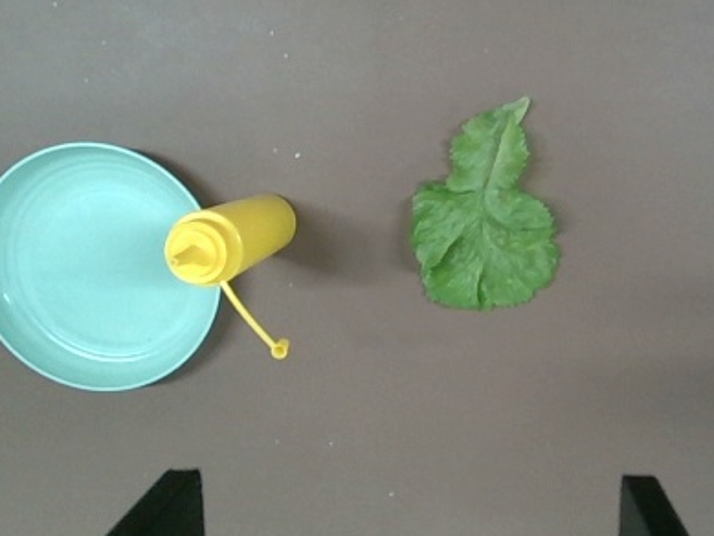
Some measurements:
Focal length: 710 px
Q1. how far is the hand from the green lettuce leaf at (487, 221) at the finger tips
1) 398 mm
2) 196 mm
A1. 1

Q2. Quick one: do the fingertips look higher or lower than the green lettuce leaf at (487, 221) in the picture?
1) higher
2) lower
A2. 2

